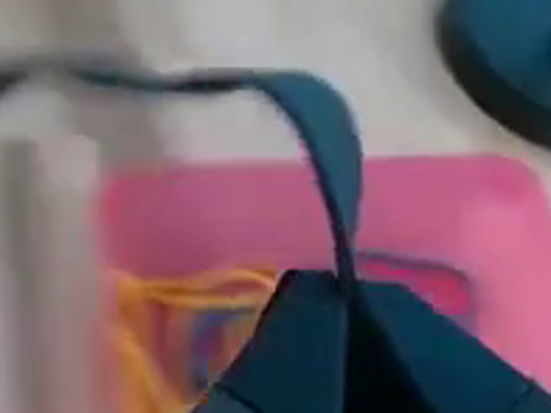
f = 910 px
Of the two, point <392, 226> and point <352, 40>, the farther is point <352, 40>.
The straight-line distance between point <217, 18> and point <392, 226> is 5.8 inches.
Measured point to point, point <383, 200> and point <212, 181> are 3.2 inches apart.
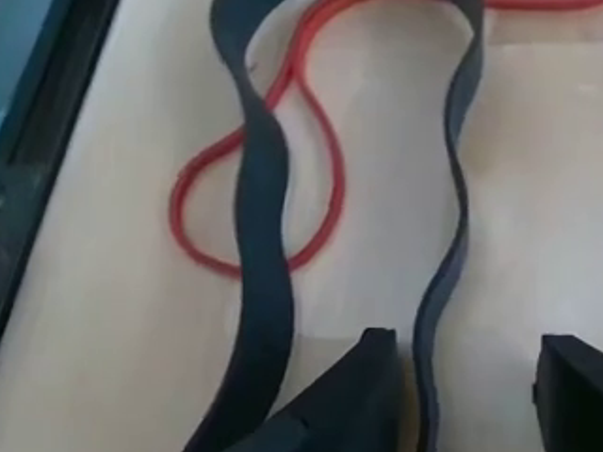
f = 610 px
Of the two, point <65, 17> and point <238, 172>, the farther is point <65, 17>.
The straight-line distance between point <106, 12> and point <313, 225> is 3.1 inches.
Measured point to point, point <70, 392> and point <65, 17> are 3.5 inches apart.
